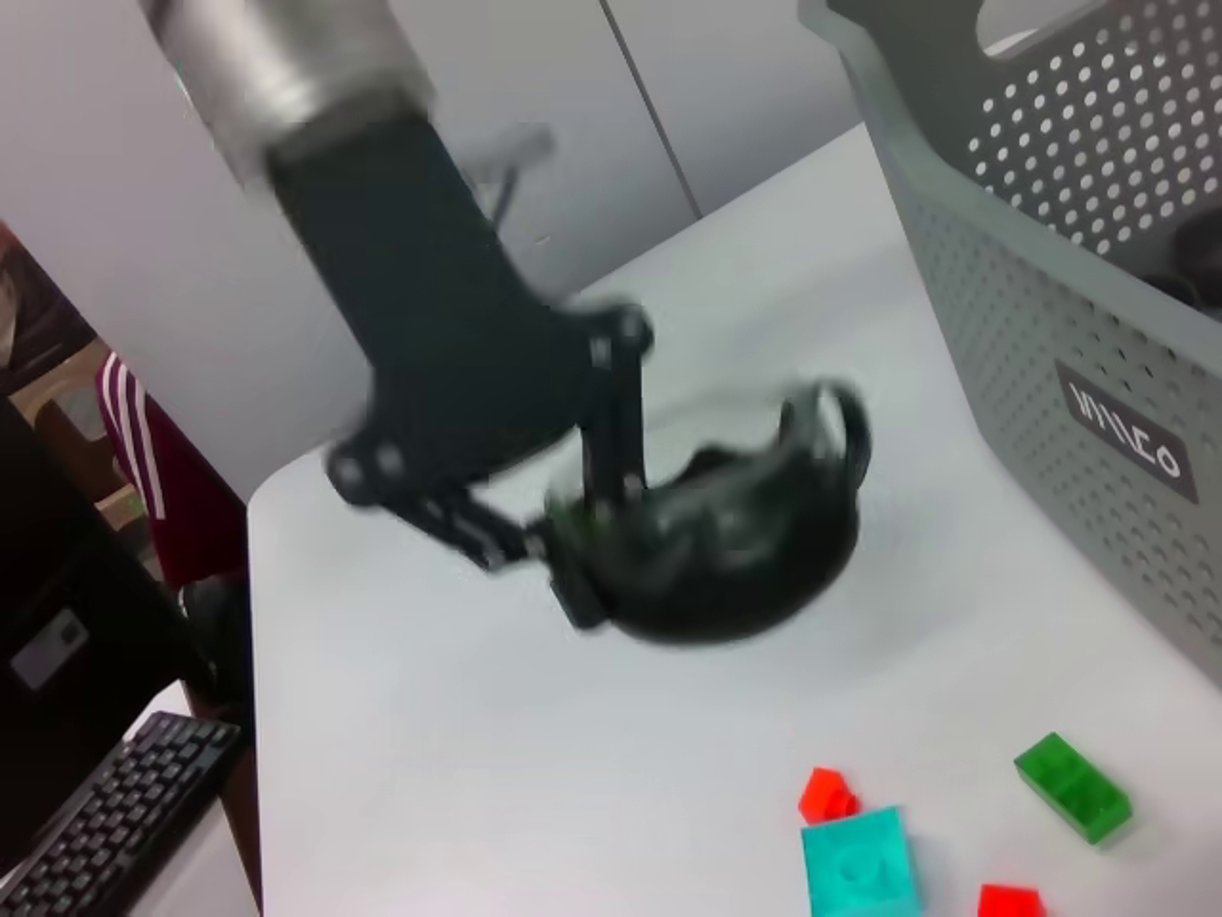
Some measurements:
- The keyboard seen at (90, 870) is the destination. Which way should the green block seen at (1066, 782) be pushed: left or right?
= left
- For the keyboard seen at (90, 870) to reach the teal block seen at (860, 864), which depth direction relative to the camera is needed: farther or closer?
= closer
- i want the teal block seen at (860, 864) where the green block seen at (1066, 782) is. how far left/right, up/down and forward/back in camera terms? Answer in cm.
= right: 6, then up: 3, then back: 1
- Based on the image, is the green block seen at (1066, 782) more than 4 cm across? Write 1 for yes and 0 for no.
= 0
